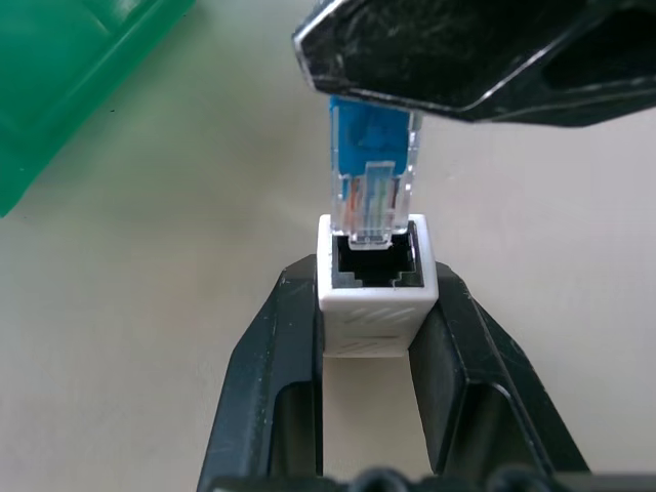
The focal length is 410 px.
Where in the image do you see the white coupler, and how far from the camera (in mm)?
(374,297), 70 mm

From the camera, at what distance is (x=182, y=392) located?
9.1 centimetres

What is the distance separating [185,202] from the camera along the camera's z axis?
10.4 cm

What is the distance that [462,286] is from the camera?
0.075 meters

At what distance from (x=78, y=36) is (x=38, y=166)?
29 mm

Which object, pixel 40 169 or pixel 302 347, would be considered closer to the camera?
pixel 302 347

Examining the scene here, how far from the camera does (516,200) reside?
0.394 feet

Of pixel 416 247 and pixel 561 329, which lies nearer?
pixel 416 247

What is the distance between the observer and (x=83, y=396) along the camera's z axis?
0.296ft

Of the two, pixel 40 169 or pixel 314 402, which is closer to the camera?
pixel 314 402

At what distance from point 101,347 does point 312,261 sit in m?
0.054

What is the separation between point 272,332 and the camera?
0.218ft

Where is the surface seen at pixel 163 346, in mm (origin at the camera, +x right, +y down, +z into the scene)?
(-38, 23, 94)

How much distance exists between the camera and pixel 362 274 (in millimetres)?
75

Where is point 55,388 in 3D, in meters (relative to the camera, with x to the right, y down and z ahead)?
(-0.061, 0.032, 0.090)

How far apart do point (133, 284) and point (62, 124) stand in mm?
39

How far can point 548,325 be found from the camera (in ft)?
0.346

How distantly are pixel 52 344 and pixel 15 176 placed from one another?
0.128ft
